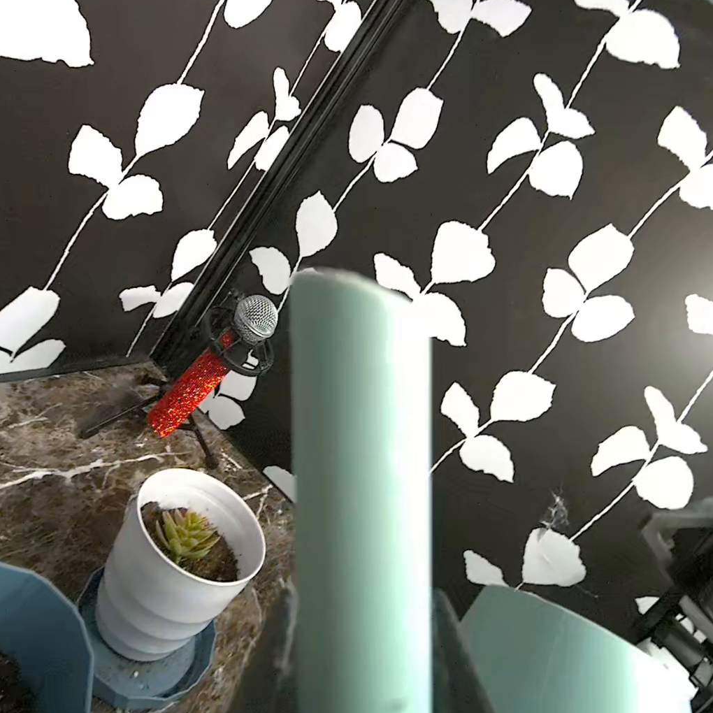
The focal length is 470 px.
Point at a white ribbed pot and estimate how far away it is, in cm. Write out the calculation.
Pixel: (153, 603)
Edges: (123, 523), (219, 612)
Apparent size = sqrt((219 - 123)**2 + (612 - 523)**2) = 131 px
True size ~ 10.9 cm
Depth = focal length * true size / apparent size = 470 * 10.9 / 131 = 39.1 cm
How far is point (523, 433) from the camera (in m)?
0.763
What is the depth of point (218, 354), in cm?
53.8
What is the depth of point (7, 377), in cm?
60.4
